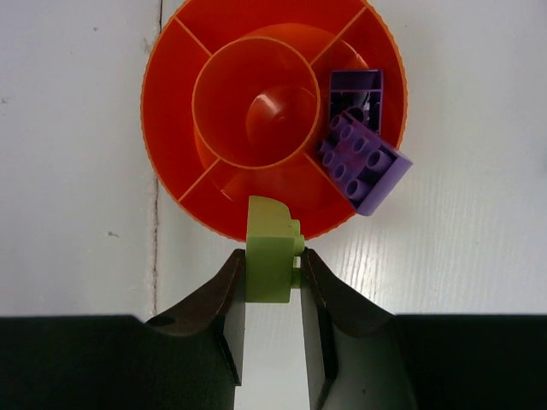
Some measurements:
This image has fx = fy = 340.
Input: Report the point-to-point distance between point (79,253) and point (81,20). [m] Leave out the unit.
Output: 0.207
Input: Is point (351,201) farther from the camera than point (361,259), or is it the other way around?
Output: point (361,259)
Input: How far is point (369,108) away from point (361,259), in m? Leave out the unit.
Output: 0.130
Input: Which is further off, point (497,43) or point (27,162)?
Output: point (27,162)
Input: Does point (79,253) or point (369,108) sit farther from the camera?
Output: point (79,253)
